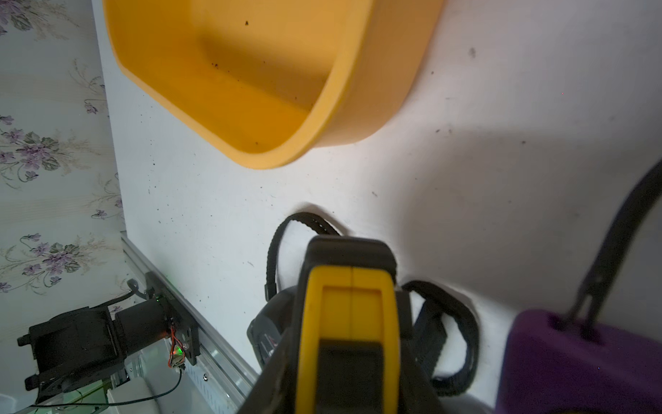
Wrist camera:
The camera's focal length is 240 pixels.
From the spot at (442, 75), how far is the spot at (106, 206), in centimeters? 72.8 cm
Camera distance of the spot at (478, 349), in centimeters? 11.0 cm
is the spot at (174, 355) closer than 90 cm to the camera yep
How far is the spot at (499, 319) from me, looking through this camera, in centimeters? 10.5 cm
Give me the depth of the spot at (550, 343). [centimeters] 7.5 cm
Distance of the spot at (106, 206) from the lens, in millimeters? 565 mm
